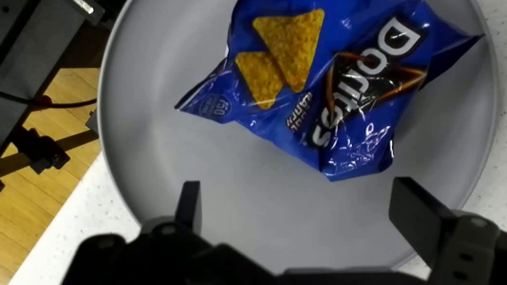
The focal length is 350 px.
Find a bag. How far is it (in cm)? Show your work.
Position in the image: (342, 36)
Edges: (232, 13), (402, 113)
Size in pixels = √((402 − 232)² + (113 − 13)²) = 197 px
Real size ≈ 11.4 cm
Distance = focal length × real size ÷ size in pixels = 350 × 11.4 ÷ 197 = 20.3 cm
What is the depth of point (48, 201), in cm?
125.1
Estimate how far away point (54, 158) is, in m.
0.43
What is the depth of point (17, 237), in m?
1.29
